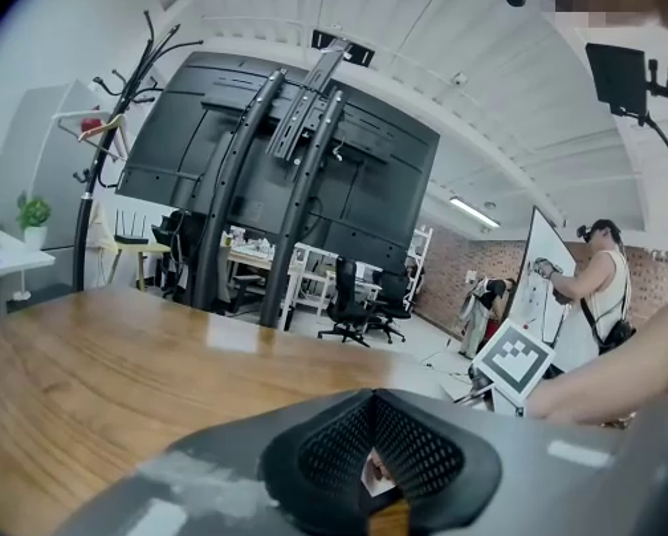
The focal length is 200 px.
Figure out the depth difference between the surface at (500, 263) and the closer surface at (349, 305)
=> 1.00 m
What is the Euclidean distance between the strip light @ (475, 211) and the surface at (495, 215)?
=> 0.96 m
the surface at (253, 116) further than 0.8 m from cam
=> Nope
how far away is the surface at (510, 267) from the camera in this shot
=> 2.85 m
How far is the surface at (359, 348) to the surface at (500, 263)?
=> 4.03 m
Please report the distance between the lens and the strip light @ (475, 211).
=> 2.79 m
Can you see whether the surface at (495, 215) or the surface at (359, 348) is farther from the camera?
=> The surface at (495, 215)
